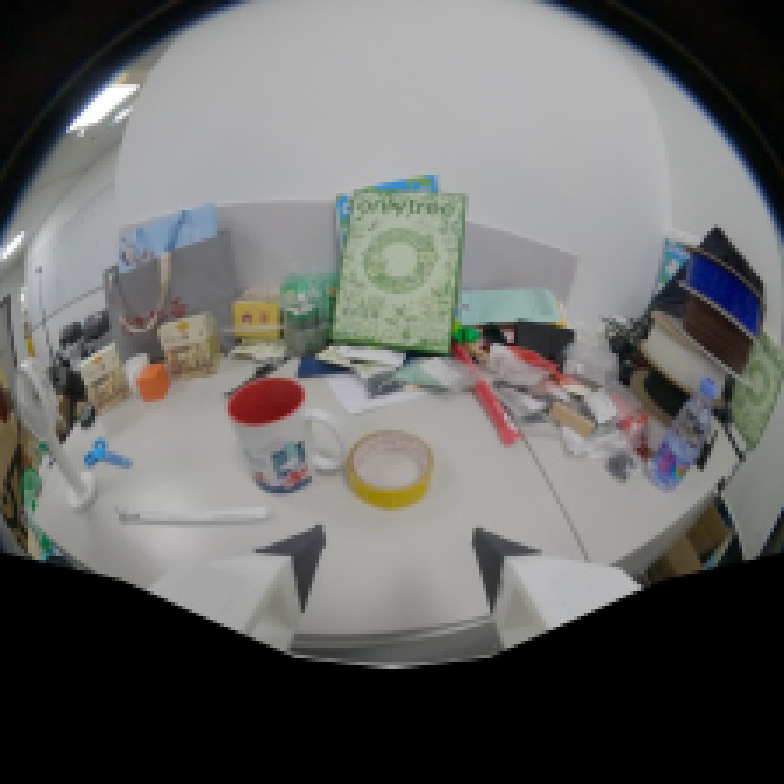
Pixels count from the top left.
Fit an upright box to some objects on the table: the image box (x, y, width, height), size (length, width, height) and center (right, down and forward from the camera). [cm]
- yellow tape roll: [346, 430, 88, 81]; [8.8, 8.7, 3.2]; [-0.1, 8.1, 30.9] cm

